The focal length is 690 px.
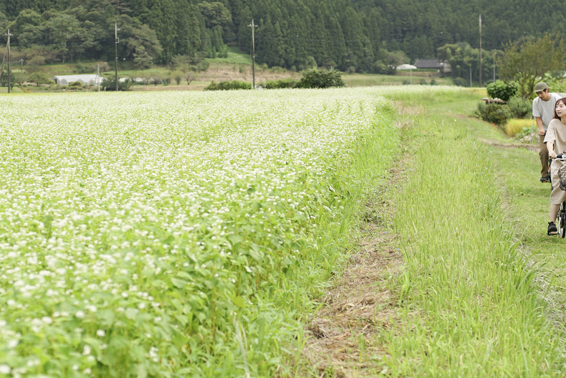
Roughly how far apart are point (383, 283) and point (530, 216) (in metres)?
4.72

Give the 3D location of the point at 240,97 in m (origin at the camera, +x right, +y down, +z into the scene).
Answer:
(-2.24, -4.86, 36.60)

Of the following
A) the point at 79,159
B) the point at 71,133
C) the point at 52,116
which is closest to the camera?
the point at 79,159

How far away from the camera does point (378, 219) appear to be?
9.48 meters

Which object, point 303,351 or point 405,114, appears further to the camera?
point 405,114

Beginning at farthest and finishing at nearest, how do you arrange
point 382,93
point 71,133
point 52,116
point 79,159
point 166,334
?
point 382,93 → point 52,116 → point 71,133 → point 79,159 → point 166,334

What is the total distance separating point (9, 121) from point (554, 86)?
23.7 m

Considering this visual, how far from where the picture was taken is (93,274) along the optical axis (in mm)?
3477

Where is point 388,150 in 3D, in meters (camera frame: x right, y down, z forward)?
(2.34, -0.85, 15.10)

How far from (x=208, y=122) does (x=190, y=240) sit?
13.8 meters

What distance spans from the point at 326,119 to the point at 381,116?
22.5ft

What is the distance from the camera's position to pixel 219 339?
14.9ft

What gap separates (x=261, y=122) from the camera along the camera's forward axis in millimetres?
17348

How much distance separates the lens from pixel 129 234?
423 cm

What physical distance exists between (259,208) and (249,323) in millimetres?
1111

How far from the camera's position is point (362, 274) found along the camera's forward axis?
7119 mm

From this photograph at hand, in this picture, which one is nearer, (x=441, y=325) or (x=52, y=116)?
(x=441, y=325)

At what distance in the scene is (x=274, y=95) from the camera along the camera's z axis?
40.6 metres

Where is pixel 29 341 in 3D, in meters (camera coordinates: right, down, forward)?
(-1.05, 0.63, 2.97)

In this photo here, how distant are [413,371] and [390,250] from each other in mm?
3282

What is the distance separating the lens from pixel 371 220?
9.44m

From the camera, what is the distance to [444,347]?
4.79m

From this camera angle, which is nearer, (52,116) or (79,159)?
(79,159)
